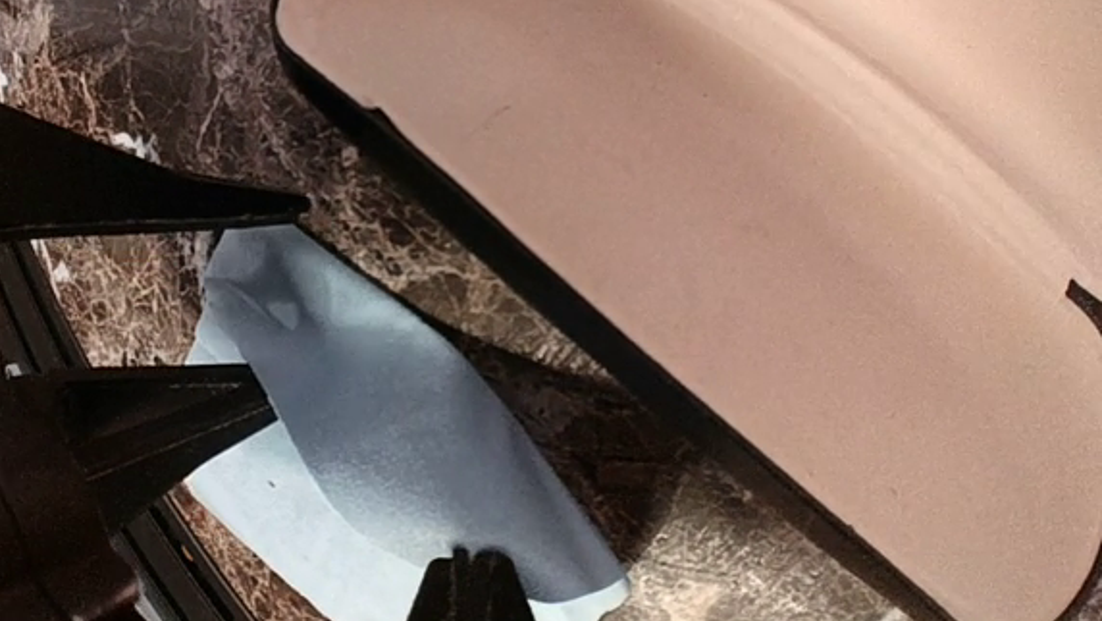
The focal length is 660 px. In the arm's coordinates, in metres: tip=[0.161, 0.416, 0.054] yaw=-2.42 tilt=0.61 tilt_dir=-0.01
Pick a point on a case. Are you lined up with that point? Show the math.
Case: pixel (752, 103)
Spot straight below the gripper: (564, 487)
Gap right in the image ≈ 0.037 m
Gap up in the image ≈ 0.075 m
Image right, in the arm's axes = (cos(yaw), sin(yaw)) = (cos(-2.42), sin(-2.42)) = (-0.751, -0.661)
Image up, in the arm's axes = (-sin(yaw), cos(yaw)) = (0.661, -0.751)
Move = gap right · image right + gap up · image up = 0.037 · (-0.751, -0.661) + 0.075 · (0.661, -0.751) = (0.022, -0.081) m
Goal = tip + move = (0.161, 0.416) + (0.022, -0.081) = (0.183, 0.335) m
Length of the move = √(0.022² + (-0.081)²) = 0.084 m
Lined up (within 0.02 m)? 0.084 ≥ 0.02, so no
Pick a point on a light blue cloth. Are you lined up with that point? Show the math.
Light blue cloth: pixel (393, 463)
Spot straight below the gripper: (564, 487)
Gap right in the image ≈ -0.021 m
Gap up in the image ≈ 0.012 m
Image right, in the arm's axes = (cos(yaw), sin(yaw)) = (cos(-2.42), sin(-2.42)) = (-0.751, -0.661)
Image up, in the arm's axes = (-sin(yaw), cos(yaw)) = (0.661, -0.751)
Move = gap right · image right + gap up · image up = -0.021 · (-0.751, -0.661) + 0.012 · (0.661, -0.751) = (0.024, 0.005) m
Goal = tip + move = (0.161, 0.416) + (0.024, 0.005) = (0.185, 0.421) m
Length of the move = √(0.024² + 0.005²) = 0.025 m
Lined up (within 0.02 m)? 0.025 ≥ 0.02, so no
